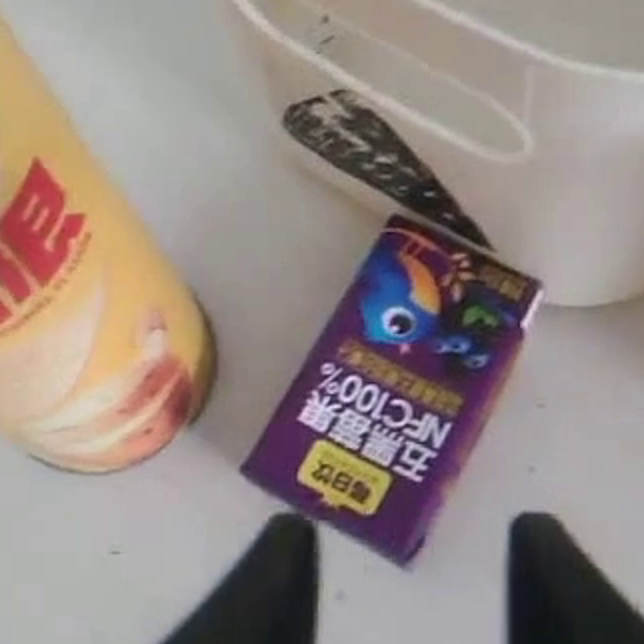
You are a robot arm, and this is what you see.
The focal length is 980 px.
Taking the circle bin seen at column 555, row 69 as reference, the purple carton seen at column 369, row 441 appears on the left side in the photo.
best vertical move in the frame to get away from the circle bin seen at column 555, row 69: down
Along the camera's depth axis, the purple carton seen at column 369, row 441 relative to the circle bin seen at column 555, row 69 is farther.
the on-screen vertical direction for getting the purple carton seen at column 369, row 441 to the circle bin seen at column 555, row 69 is up
